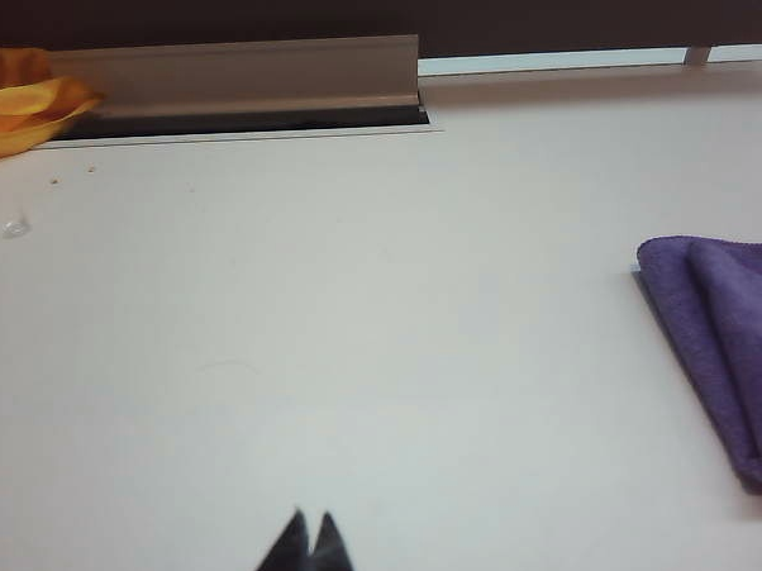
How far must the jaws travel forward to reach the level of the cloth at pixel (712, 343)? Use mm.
Close to 166 millimetres.
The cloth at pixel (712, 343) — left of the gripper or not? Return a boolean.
False
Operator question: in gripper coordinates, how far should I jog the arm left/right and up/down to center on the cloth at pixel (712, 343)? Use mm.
You'd move 169 millimetres right and 68 millimetres down.
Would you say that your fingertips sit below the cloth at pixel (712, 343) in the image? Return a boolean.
True.
